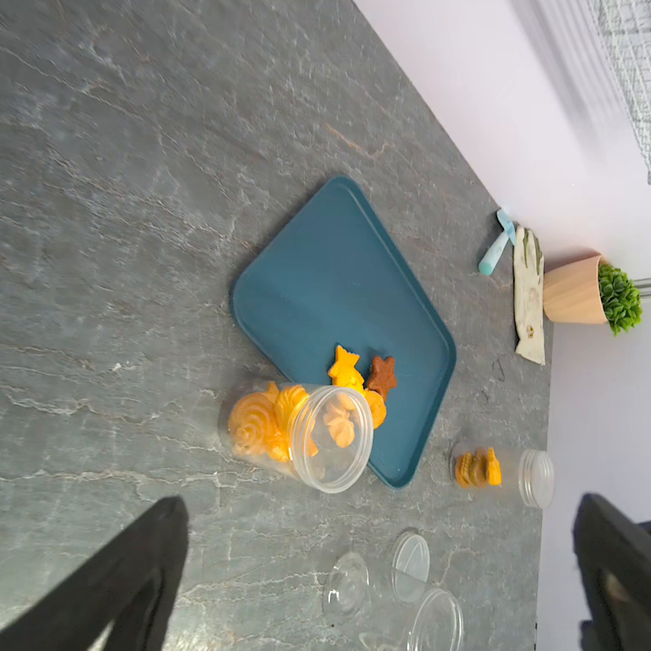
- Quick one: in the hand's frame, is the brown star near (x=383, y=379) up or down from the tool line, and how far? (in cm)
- 18.9 centimeters down
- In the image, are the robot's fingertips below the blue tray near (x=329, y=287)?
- yes
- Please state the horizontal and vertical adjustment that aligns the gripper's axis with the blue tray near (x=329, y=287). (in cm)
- 4.4 centimeters left; 9.3 centimeters down
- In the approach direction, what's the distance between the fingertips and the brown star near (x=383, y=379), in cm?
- 29.4 centimeters
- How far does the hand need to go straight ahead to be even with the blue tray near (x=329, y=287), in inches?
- 12.7 inches
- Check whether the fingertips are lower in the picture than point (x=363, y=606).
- no
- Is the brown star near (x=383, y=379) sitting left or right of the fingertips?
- right
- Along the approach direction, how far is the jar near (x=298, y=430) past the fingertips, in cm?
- 12.2 centimeters
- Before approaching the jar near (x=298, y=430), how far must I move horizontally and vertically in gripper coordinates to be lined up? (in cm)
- 4.5 centimeters left; 9.2 centimeters down
